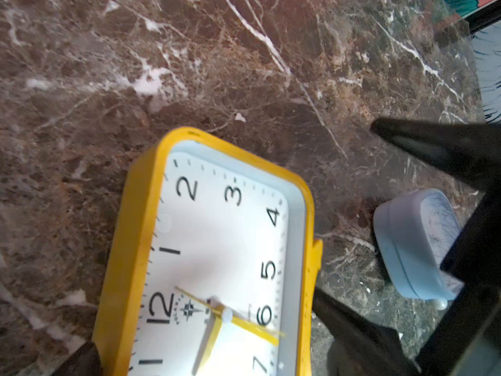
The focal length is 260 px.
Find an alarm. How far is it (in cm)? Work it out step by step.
Pixel: (201, 333)
Edges: (103, 286), (312, 295)
Size in pixels = √((312 − 103)² + (295 − 286)²) = 209 px
Real size ≈ 10.6 cm
Distance from the camera = focal length × real size ÷ size in pixels = 260 × 10.6 ÷ 209 = 13.2 cm
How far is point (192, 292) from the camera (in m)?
0.12
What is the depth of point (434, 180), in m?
0.36
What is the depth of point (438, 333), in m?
0.11
